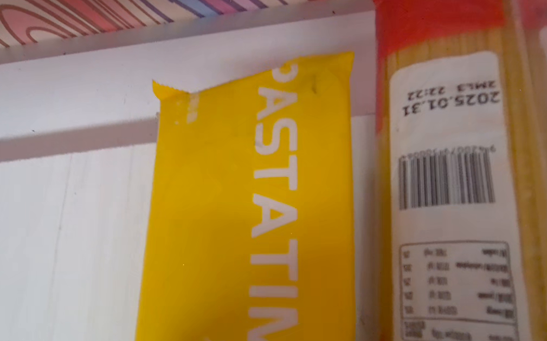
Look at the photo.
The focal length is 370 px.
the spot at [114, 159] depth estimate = 7.0 inches
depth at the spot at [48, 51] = 13.3 inches
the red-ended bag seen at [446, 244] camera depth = 4.9 inches
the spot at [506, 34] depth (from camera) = 6.2 inches
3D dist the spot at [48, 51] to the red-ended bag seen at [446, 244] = 14.5 inches
